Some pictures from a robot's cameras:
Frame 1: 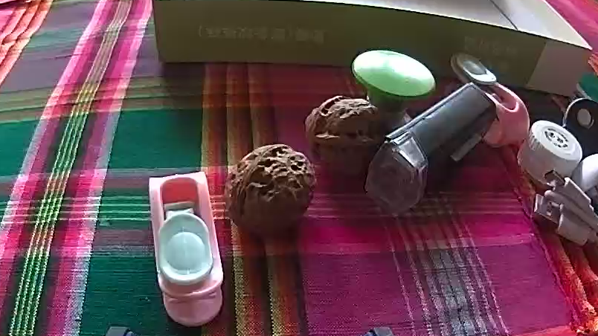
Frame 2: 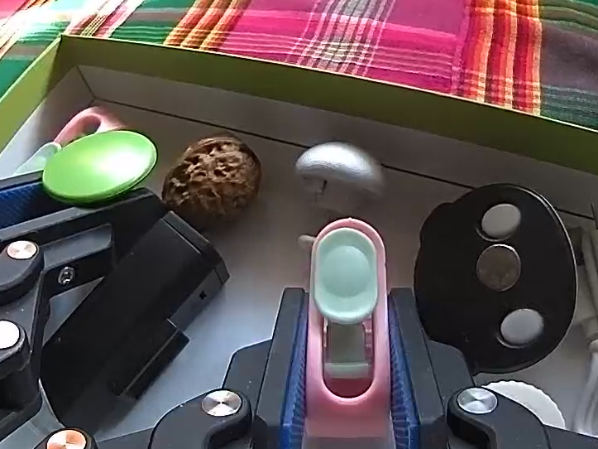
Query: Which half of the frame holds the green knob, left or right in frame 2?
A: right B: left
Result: B
